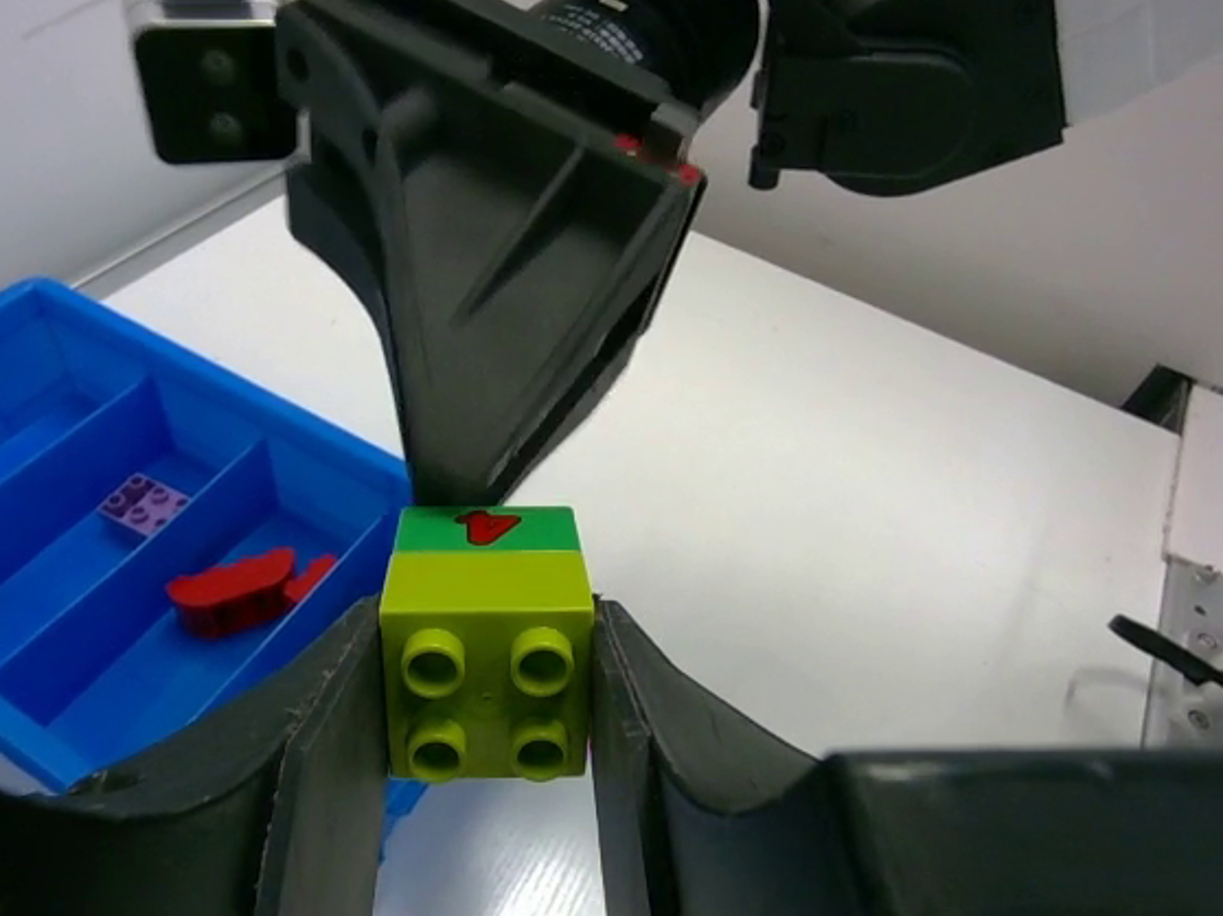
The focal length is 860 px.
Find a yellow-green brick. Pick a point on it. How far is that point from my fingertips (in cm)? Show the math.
Where the fingertips would meet: pixel (490, 622), depth ~ 14.9 cm
Yellow-green brick: pixel (485, 630), depth ~ 12.5 cm
Ahead = object depth - fingertip depth = 12.5 - 14.9 = -2.4 cm
Right of the fingertips ~ 0.0 cm
Down from the fingertips ~ -0.2 cm
Total distance = sqrt(ahead**2 + right**2 + down**2) = sqrt((-2.4)**2 + 0.0**2 + (-0.2)**2) = 2.4 cm
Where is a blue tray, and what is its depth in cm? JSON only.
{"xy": [47, 404], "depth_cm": 51.6}
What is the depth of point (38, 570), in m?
0.450
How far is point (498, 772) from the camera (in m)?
0.134
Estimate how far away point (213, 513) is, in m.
0.440
